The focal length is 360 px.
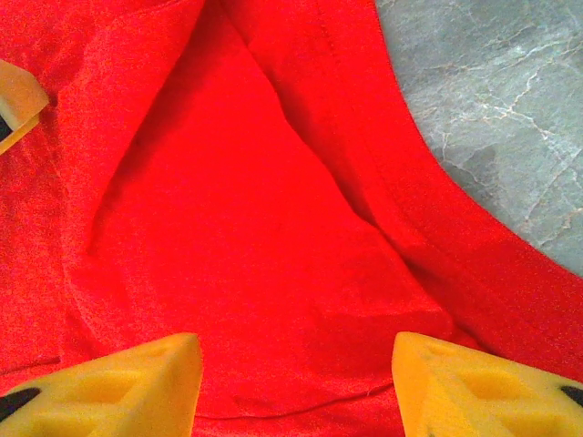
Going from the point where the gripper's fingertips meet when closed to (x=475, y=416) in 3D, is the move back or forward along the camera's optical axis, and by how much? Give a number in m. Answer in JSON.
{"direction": "back", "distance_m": 0.038}

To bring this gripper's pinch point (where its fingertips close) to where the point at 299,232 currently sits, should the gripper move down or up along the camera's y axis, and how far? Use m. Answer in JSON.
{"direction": "up", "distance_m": 0.028}

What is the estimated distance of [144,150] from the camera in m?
0.163

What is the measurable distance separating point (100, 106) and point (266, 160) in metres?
0.074

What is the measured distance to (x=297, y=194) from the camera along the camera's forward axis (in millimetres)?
141

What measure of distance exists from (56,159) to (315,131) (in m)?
0.153

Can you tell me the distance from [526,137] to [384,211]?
0.051 m

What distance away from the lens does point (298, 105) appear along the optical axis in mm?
139

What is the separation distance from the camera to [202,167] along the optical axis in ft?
0.518

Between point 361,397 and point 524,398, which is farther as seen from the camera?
point 361,397

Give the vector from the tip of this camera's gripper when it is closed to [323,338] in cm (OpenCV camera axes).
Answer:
(1.1, 1.5, 5.2)

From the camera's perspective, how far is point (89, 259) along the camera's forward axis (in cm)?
17.2

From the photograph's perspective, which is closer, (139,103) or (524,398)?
(524,398)

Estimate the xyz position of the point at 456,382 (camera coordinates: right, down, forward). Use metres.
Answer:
(0.030, 0.031, 0.066)

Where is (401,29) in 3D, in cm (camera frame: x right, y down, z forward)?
(3.8, -6.7, 12.7)

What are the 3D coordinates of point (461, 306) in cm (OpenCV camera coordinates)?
(5.9, 3.2, 12.6)

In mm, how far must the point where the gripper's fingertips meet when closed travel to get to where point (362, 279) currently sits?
51

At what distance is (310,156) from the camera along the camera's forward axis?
13.7 centimetres

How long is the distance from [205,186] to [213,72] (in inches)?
1.92

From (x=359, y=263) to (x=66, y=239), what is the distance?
0.146 metres

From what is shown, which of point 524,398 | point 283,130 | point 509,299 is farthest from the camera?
point 283,130

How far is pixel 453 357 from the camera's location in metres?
0.075

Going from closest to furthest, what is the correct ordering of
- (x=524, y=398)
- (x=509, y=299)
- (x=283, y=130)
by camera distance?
(x=524, y=398), (x=509, y=299), (x=283, y=130)

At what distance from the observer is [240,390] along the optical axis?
15.5 cm

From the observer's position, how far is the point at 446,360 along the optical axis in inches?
2.90

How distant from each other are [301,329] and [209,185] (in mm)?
73

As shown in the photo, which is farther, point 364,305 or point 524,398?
point 364,305
